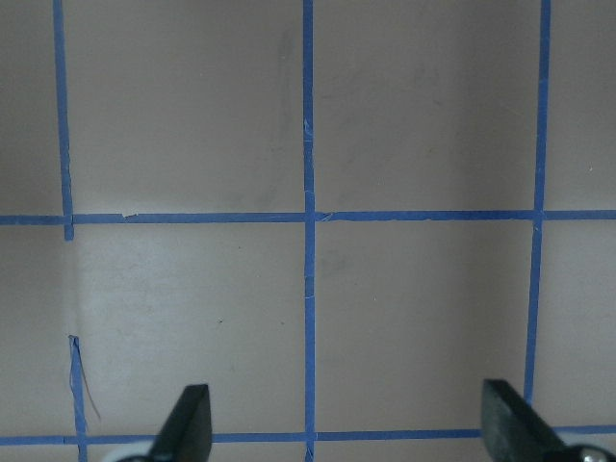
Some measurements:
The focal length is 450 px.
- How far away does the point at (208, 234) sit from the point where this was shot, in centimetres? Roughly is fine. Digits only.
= 46
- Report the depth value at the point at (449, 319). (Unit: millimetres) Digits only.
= 476
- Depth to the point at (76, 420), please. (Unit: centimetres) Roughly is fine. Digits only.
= 48
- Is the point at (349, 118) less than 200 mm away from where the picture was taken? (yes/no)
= no
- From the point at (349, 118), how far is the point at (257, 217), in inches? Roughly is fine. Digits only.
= 5
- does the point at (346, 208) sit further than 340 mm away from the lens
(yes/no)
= yes
